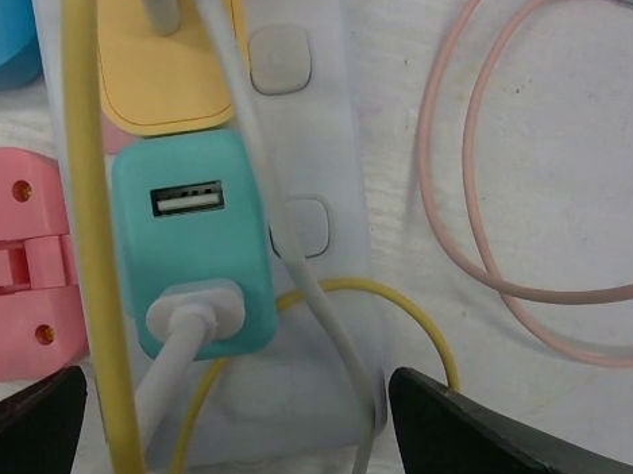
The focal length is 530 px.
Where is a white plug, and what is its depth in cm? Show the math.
Location: (217, 301)
Opposite edges: (146, 322), (243, 306)
Size in the image = sqrt((243 - 146)^2 + (322 - 306)^2) = 98 px
Actual size ≈ 1.6 cm
Depth = focal length * actual size / size in the image = 530 * 1.6 / 98 = 8.7 cm
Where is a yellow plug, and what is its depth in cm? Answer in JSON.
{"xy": [163, 83], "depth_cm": 9.3}
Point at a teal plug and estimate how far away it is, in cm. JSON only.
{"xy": [190, 224], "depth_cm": 9.3}
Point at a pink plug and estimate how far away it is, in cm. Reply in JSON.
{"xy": [4, 316], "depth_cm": 15.1}
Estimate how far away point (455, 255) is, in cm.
16.6
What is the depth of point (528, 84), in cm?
15.9
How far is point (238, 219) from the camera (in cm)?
9.2
